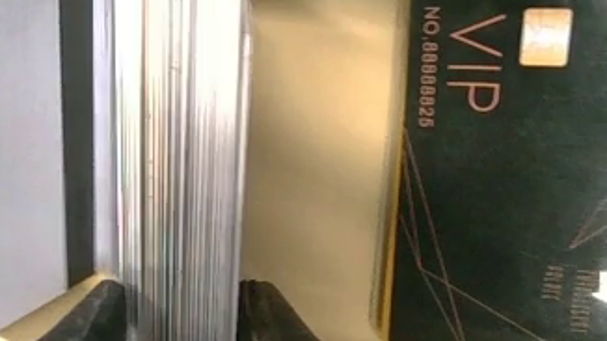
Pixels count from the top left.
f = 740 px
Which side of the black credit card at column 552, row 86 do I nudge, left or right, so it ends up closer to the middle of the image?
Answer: right
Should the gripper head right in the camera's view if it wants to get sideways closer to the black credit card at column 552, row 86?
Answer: yes
